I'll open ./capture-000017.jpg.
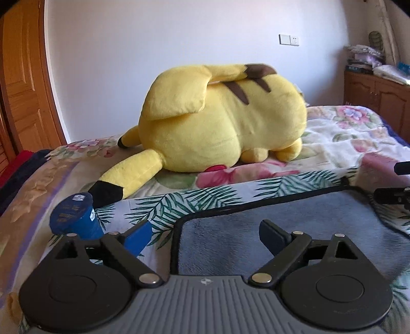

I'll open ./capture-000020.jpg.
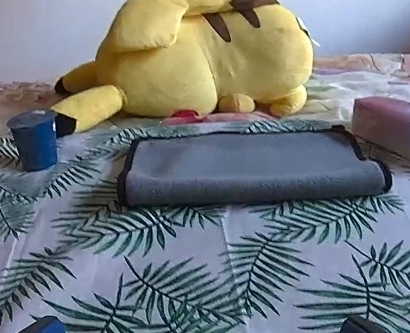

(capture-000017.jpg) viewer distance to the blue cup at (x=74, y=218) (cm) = 17.4
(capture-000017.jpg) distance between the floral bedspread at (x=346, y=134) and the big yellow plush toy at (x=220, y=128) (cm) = 45.7
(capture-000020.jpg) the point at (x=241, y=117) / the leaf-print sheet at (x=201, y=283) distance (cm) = 41.9
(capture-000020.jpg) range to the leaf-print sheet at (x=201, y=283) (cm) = 32.0
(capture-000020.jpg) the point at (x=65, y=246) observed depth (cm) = 36.2
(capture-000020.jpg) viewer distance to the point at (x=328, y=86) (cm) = 84.9
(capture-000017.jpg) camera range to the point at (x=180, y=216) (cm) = 25.9
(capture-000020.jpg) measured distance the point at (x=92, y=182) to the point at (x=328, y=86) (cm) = 56.5
